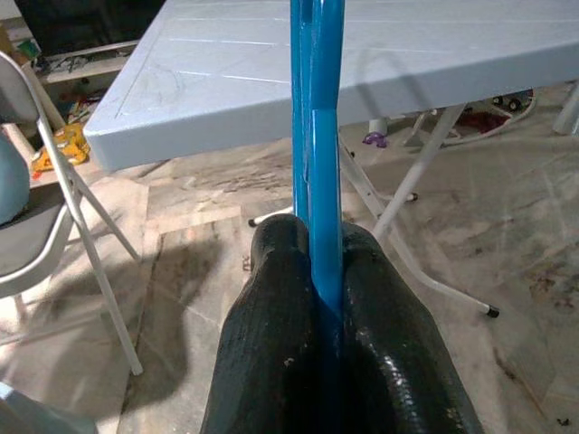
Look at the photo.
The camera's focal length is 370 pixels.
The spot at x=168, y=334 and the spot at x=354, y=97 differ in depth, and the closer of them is the spot at x=354, y=97.
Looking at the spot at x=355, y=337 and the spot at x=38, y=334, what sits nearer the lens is the spot at x=355, y=337.
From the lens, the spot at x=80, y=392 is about 35.5 in away.
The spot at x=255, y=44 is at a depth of 18.7 in.
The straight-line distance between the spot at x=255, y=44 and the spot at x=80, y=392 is 36.1 in.
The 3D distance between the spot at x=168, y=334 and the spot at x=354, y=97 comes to 34.5 in.
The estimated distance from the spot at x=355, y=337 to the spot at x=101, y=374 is 42.3 in.
